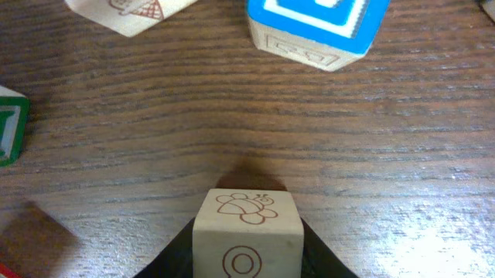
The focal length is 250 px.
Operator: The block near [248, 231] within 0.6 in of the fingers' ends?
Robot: No.
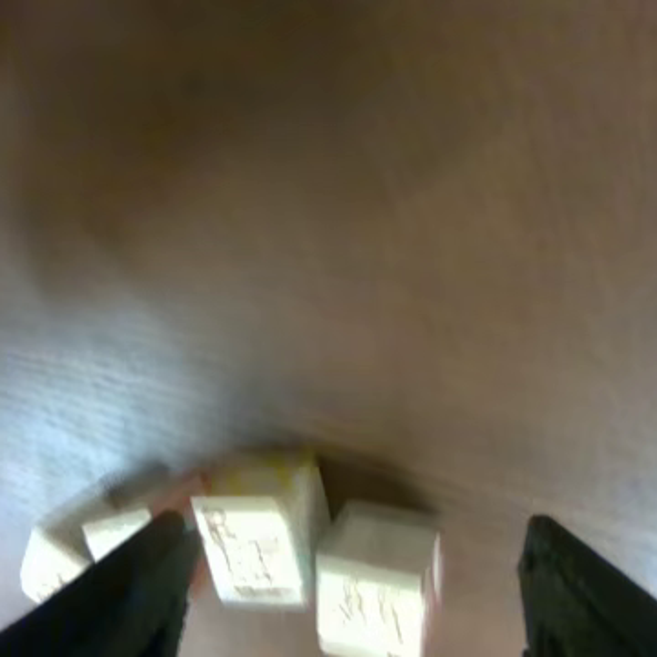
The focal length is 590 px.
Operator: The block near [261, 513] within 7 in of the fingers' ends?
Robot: Yes.
